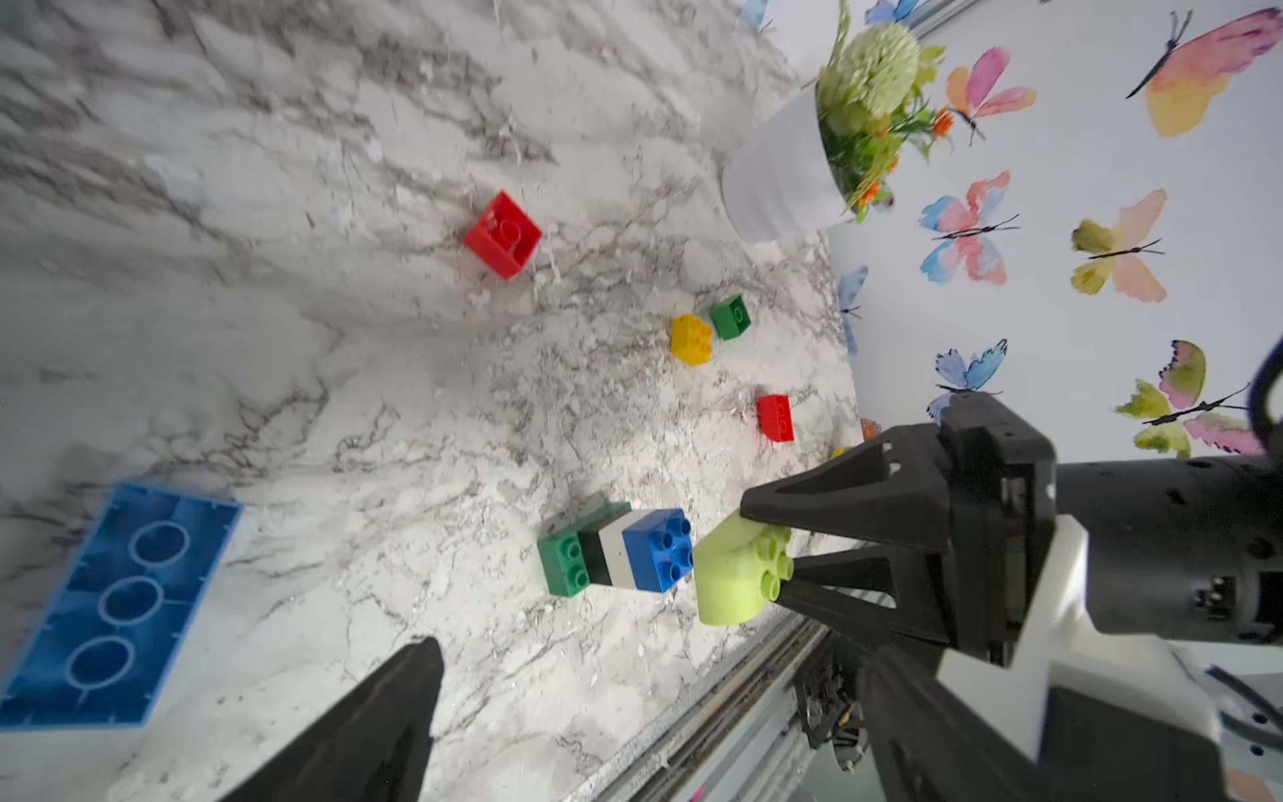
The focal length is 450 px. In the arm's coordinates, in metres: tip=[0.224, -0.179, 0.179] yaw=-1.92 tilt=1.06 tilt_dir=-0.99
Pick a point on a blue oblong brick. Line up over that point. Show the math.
Blue oblong brick: at (118, 603)
Spot straight below the gripper: (378, 609)
Error right in the image ≈ -0.079 m
Error up in the image ≈ 0.007 m
Image right, in the arm's axes = (cos(yaw), sin(yaw)) = (cos(-1.92), sin(-1.92)) = (-0.342, -0.940)
Image up, in the arm's axes = (-sin(yaw), cos(yaw)) = (0.940, -0.342)
Move = error right × image right + error up × image up = -0.079 × (-0.342, -0.940) + 0.007 × (0.940, -0.342) = (0.034, 0.072) m
New position = tip + move = (0.224, -0.179) + (0.034, 0.072) = (0.258, -0.107) m
Length of the move = √(0.034² + 0.072²) = 0.080 m
Lined up to begin with (within 0.02 m)? 0.080 ≥ 0.02, so no
